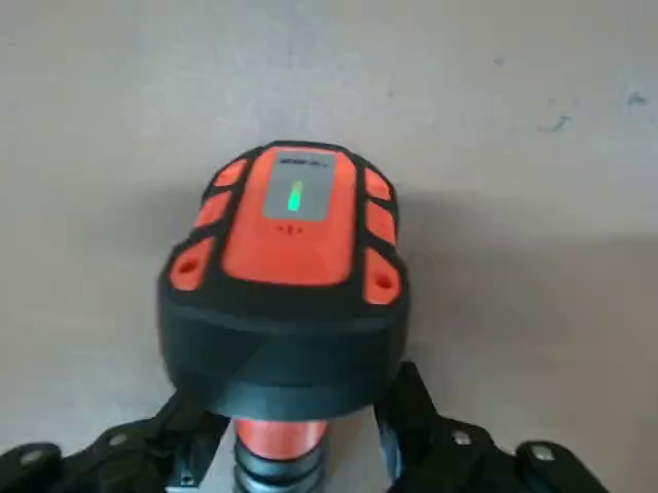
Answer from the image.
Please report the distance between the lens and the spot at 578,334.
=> 19.2cm.
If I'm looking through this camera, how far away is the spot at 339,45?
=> 16.3cm.
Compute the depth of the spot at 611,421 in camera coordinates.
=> 20.2cm.
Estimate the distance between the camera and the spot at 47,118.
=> 16.7cm.
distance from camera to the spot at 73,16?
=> 15.9cm.
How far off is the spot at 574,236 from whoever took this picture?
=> 18.1cm.
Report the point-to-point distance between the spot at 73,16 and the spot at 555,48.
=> 19.8cm.
